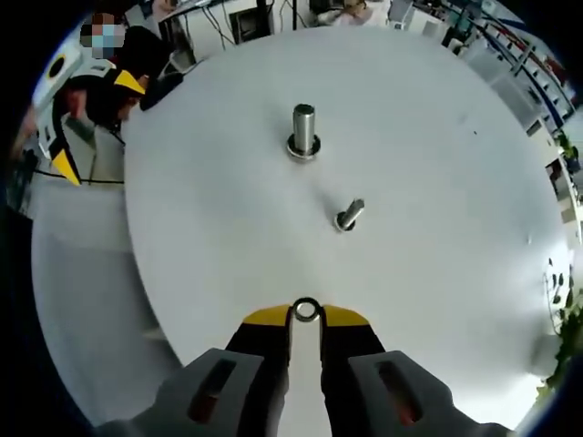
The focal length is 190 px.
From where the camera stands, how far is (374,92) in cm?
23.7

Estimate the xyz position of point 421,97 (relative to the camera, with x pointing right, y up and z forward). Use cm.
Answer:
(22.1, 22.4, 24.0)

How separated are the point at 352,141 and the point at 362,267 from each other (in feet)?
0.47

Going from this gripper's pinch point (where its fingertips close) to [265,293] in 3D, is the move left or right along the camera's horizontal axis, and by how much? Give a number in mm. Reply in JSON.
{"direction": "left", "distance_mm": 34}

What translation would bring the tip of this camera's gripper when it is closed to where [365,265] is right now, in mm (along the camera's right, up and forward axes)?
(61, 21, 49)

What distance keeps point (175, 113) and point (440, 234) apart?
42.3 cm

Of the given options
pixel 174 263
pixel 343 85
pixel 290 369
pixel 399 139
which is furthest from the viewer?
pixel 343 85

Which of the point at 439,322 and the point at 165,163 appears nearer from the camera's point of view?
the point at 439,322

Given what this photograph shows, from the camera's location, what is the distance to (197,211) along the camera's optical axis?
7.55 inches

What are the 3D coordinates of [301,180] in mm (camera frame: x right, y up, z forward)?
(4, 43, 197)

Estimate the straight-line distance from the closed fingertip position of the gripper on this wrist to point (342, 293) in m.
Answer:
0.06

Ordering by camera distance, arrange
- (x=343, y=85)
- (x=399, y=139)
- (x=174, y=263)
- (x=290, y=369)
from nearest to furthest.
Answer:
1. (x=290, y=369)
2. (x=174, y=263)
3. (x=399, y=139)
4. (x=343, y=85)

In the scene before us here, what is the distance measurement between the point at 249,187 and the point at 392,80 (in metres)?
0.32

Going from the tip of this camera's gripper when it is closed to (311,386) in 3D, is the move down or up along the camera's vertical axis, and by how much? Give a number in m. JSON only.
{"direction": "down", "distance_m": 0.103}

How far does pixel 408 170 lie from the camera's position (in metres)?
0.20

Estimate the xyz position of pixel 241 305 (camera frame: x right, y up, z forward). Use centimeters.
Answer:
(-5.3, -7.9, 16.7)

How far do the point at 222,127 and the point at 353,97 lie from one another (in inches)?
7.48

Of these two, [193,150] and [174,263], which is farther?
[193,150]

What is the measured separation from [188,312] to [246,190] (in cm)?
14.6

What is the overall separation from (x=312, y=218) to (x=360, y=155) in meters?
0.10

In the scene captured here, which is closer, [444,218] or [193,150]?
[444,218]

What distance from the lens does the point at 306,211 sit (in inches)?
7.42

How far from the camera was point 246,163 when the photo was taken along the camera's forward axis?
0.20 metres

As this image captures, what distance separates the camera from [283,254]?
179 mm

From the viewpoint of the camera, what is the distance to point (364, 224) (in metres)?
0.18

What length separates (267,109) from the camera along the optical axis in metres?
0.23

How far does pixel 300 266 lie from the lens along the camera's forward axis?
0.18 m
